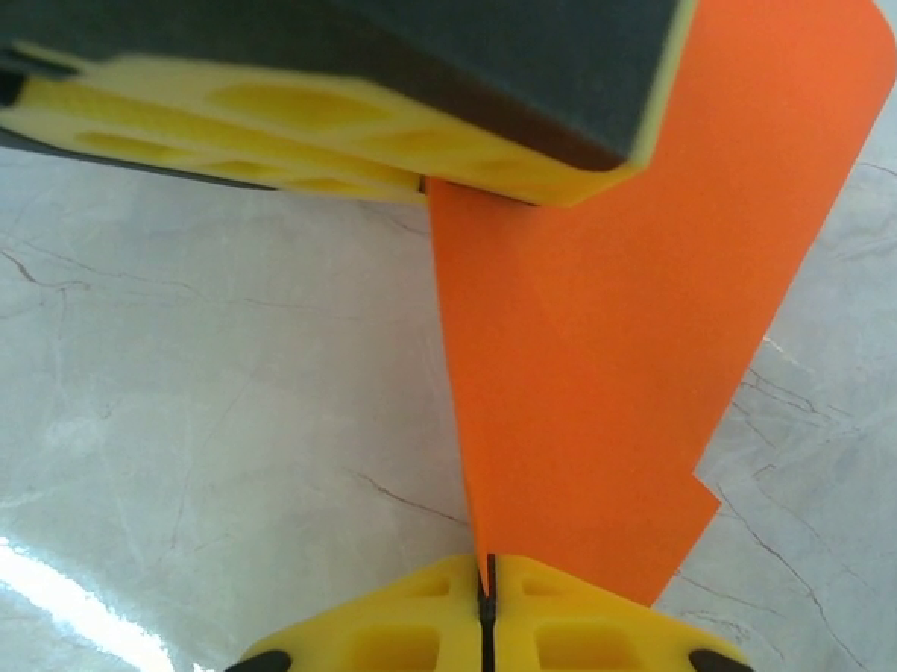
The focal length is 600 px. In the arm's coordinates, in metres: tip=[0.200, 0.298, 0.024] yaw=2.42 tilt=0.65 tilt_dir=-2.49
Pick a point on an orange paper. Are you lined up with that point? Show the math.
Orange paper: at (604, 322)
Spot straight below the gripper: (474, 571)
Gap right in the picture ≈ 0.025 m
Gap up in the picture ≈ 0.046 m
Picture right, in the arm's axes = (cos(yaw), sin(yaw)) = (cos(2.42), sin(2.42)) = (-0.751, 0.661)
Picture up, in the arm's axes = (-sin(yaw), cos(yaw)) = (-0.661, -0.751)
Move = gap right × picture right + gap up × picture up = 0.025 × (-0.751, 0.661) + 0.046 × (-0.661, -0.751) = (-0.049, -0.018) m
Target = tip + move = (0.200, 0.298) + (-0.049, -0.018) = (0.151, 0.280) m
Distance to move = √((-0.049)² + (-0.018)²) = 0.052 m
Lined up (within 0.02 m)? 0.052 ≥ 0.02, so no
